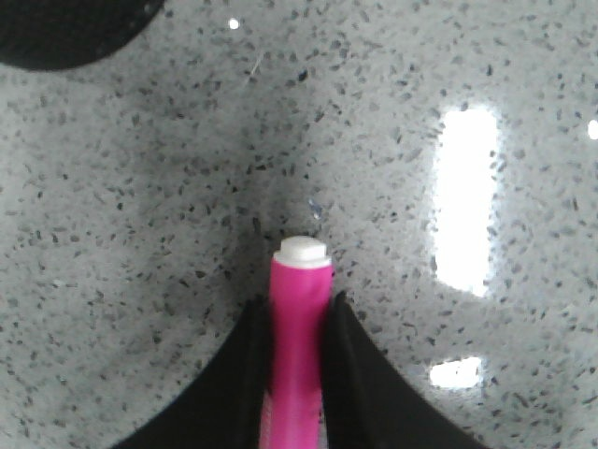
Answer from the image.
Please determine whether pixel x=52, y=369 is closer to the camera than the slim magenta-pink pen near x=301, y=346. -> No
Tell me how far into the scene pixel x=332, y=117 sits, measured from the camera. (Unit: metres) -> 0.121
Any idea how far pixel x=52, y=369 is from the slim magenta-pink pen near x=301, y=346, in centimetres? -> 8.2
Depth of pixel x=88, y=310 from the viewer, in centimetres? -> 13.3
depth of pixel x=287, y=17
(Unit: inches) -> 4.7
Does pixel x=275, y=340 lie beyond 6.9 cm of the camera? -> Yes
